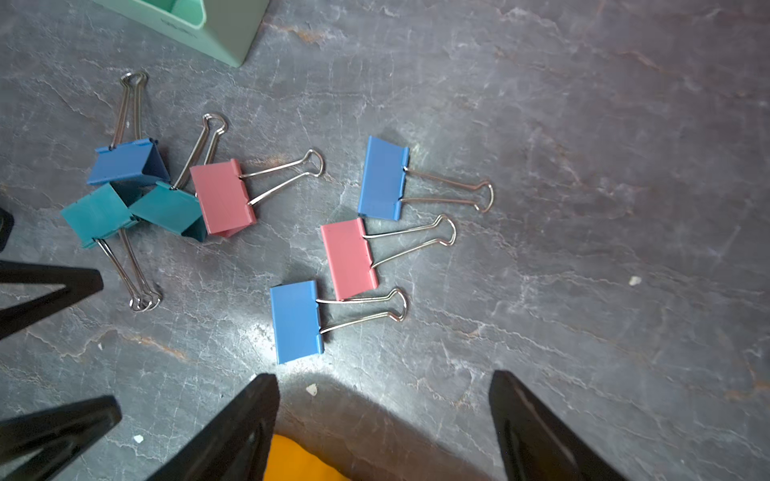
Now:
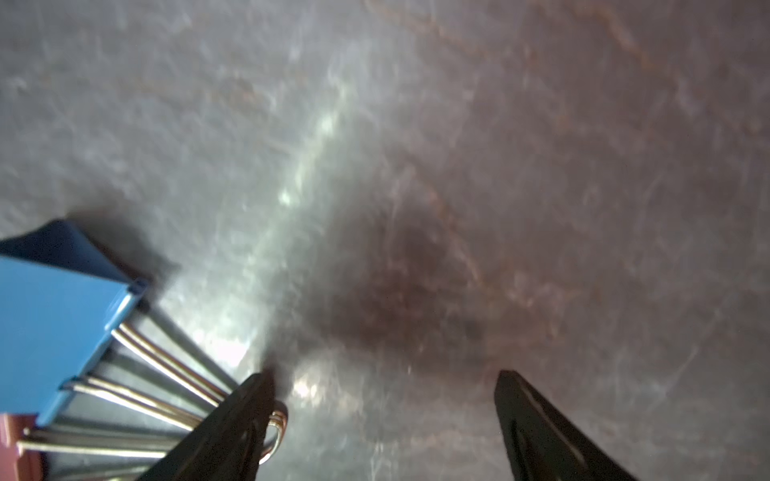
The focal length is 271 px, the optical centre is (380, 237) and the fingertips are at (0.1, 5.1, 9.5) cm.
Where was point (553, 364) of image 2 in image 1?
[632, 232]
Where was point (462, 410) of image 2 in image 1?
[575, 258]
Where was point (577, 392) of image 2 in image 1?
[653, 252]
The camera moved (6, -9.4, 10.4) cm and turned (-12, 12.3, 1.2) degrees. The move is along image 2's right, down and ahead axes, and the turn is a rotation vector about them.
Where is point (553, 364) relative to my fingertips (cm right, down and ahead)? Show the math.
Same point in image 1: (632, 232)
Lens distortion: small
Corrected for the turn = (632, 232) rotated by (12, -12.3, -1.2) degrees = (544, 175)
Shift in y = 175 - 364 = -189 px
Pixels from centre = 175 - 237 = -62 px
Depth = (focal length · move down - pixels from centre · move ahead) / shift = (271 · (-9.4) - (-62) · 10.4) / (-189) = (-2547.4 - (-644.8)) / (-189) = -1902.6 / (-189) = 10.1 cm
Right of the camera ≈ 6.5 cm
Down from the camera ≈ 4.4 cm
Offset = (right, down, depth) - fingertips = (6.5, 4.4, 10.1) - (0.1, 5.1, 9.5) = (6.4, -0.7, 0.6) cm
Between the fingers? no
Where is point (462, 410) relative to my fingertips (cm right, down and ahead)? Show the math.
Same point in image 1: (575, 258)
Lens distortion: small
Corrected for the turn = (575, 258) rotated by (12, -12.3, -1.2) degrees = (498, 199)
Shift in y = 199 - 410 = -211 px
Pixels from centre = 199 - 237 = -38 px
Depth = (focal length · move down - pixels from centre · move ahead) / shift = (271 · (-9.4) - (-38) · 10.4) / (-211) = (-2547.4 - (-395.2)) / (-211) = -2152.2 / (-211) = 10.2 cm
Right of the camera ≈ 3.1 cm
Down from the camera ≈ 6.1 cm
Offset = (right, down, depth) - fingertips = (3.1, 6.1, 10.2) - (0.1, 5.1, 9.5) = (3.0, 1.0, 0.7) cm
Between the fingers? maybe
